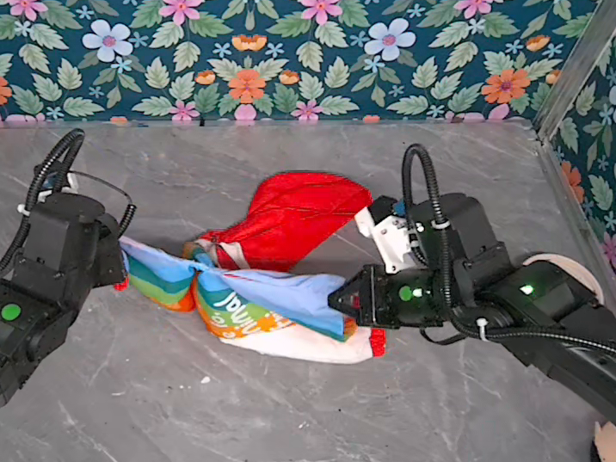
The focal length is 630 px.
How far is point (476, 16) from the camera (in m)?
1.088
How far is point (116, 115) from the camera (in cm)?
125.7
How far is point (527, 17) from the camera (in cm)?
108.6
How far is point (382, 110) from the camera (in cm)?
124.7
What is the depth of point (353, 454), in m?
0.844
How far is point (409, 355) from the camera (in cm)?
93.3
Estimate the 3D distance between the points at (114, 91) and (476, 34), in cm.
66.6
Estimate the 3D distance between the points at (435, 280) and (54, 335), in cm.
37.6
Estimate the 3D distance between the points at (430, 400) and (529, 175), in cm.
50.3
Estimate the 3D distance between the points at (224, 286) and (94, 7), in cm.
54.9
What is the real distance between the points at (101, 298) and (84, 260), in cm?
42.0
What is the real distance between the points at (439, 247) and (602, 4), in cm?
71.5
